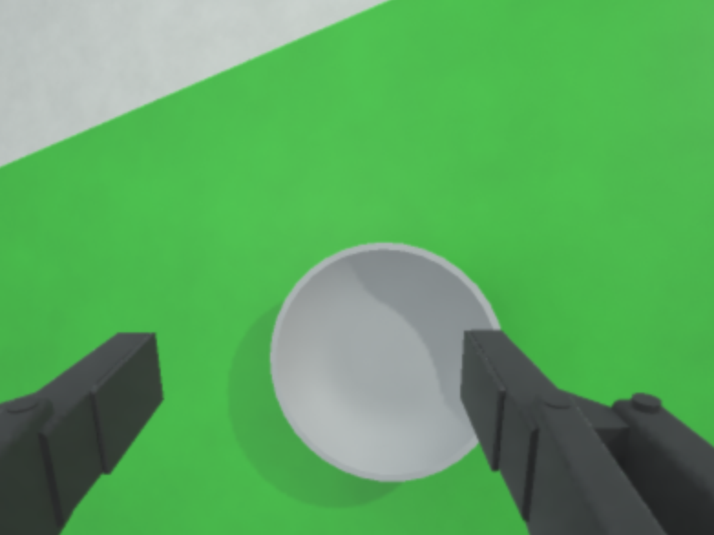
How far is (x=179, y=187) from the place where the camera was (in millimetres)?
284

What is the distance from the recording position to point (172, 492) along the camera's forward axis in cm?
28.0

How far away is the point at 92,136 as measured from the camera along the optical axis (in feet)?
0.977

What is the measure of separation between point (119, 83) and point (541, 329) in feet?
3.709

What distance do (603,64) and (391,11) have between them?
10.3cm

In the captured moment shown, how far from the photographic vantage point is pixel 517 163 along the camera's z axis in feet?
0.799

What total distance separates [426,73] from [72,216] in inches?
8.48

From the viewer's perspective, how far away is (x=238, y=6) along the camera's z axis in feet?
3.434

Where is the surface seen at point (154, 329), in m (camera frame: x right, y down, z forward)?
(-0.114, 0.035, 0.285)

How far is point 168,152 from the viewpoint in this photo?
286 millimetres

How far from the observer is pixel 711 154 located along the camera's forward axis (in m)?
0.225

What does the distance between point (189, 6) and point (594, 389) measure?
1122 mm

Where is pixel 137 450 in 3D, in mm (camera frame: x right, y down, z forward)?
(-125, 104, 286)

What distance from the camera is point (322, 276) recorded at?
24.2cm
